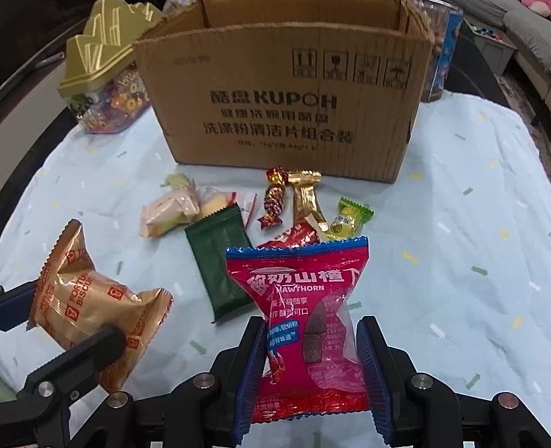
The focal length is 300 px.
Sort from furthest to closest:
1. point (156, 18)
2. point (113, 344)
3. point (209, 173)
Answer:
point (156, 18)
point (209, 173)
point (113, 344)

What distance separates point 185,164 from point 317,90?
173 mm

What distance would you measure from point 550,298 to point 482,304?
83 mm

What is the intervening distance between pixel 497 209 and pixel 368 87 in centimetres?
18.3

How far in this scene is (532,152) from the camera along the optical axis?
0.282 metres

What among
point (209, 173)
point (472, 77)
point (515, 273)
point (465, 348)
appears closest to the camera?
point (465, 348)

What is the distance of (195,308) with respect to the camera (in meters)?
0.223

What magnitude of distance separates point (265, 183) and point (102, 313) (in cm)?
20.0

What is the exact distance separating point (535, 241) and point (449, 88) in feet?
0.938

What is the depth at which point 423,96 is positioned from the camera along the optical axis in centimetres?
34.0

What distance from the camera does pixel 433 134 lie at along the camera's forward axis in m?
0.307

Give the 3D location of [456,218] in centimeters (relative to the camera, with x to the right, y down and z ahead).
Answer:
(16.5, -0.7, 23.9)

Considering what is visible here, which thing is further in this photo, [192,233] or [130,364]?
[192,233]

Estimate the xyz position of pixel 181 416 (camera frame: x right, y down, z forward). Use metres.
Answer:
(-0.026, 0.048, 0.062)

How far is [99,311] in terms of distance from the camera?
0.368 feet

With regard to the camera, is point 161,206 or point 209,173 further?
point 209,173

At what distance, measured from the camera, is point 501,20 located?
104.3cm

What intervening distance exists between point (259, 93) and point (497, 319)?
26.2cm

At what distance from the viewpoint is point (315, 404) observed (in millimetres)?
90

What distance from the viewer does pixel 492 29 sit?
43.98 inches

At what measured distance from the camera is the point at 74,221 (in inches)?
5.01

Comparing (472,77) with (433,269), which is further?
(472,77)

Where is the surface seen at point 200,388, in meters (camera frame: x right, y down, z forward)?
(-0.022, 0.045, 0.073)
